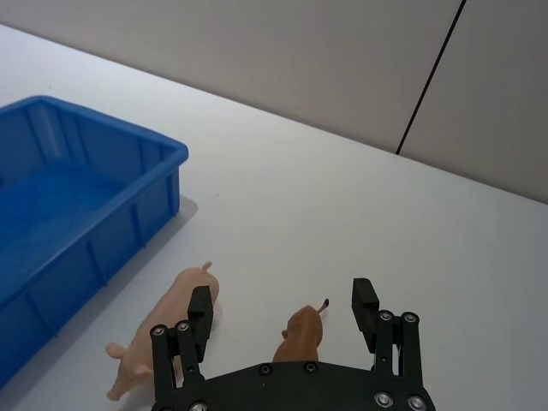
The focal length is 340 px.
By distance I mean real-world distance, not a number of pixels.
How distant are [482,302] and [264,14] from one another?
0.441 meters

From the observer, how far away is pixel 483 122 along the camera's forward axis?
433mm

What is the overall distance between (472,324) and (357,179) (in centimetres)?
20.9

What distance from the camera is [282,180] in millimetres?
407

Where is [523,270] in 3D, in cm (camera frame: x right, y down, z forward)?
(26.3, 6.7, 34.9)

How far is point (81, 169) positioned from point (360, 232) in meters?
0.306

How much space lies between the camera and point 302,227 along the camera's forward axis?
1.151 ft

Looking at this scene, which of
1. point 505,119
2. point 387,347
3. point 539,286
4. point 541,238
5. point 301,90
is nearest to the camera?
point 387,347

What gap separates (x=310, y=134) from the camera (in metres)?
0.507

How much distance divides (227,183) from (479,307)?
280 millimetres

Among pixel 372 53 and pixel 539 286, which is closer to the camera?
pixel 539 286

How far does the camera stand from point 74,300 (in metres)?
0.234

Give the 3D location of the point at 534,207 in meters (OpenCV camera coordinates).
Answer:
(0.349, 0.002, 0.444)

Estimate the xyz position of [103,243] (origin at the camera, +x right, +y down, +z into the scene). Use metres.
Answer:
(-0.121, 0.027, 0.241)

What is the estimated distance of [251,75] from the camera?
528 mm

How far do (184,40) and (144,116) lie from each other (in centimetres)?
15.7

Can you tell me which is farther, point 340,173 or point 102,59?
point 102,59

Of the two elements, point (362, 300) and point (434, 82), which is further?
point (434, 82)

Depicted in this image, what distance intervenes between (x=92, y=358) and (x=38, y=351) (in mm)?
34

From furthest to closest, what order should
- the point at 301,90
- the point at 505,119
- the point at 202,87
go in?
the point at 202,87, the point at 301,90, the point at 505,119

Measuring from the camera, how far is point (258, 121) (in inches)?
20.23

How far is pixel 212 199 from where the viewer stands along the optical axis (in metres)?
0.362

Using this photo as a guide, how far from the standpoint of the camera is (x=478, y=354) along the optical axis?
26.8cm
